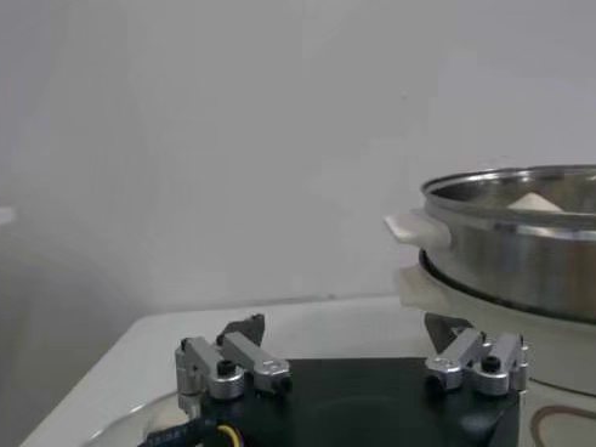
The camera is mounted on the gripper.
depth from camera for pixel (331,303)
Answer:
About 660 mm
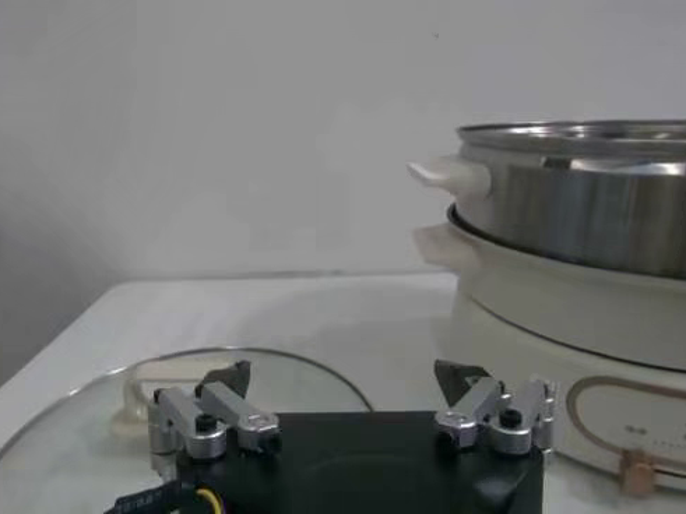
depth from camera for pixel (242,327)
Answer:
About 523 mm
